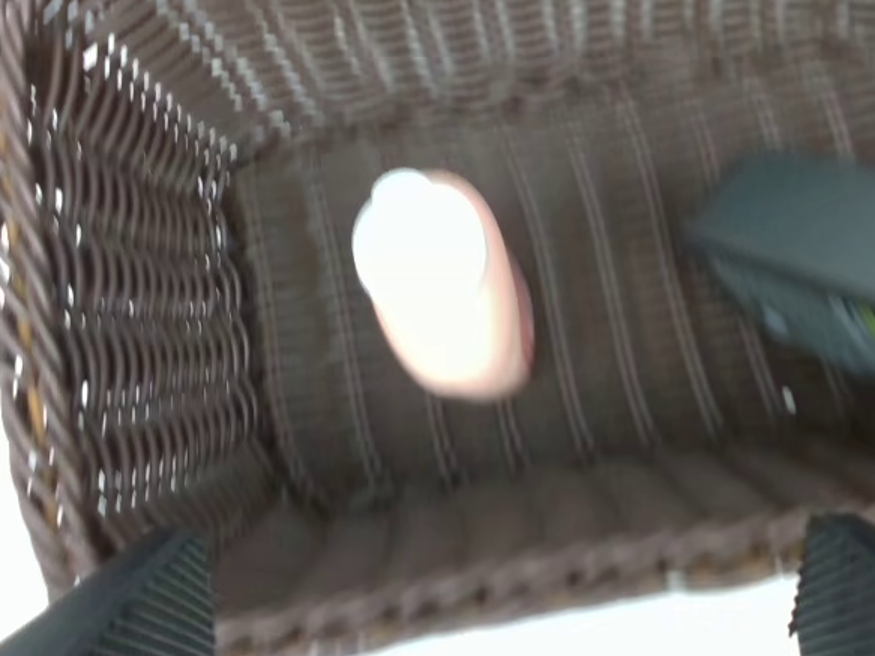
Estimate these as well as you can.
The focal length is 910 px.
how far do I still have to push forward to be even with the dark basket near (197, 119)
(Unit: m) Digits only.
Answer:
0.186
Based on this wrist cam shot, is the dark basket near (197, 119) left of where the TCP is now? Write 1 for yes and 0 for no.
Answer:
1
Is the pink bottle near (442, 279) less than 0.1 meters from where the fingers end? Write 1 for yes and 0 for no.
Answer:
1
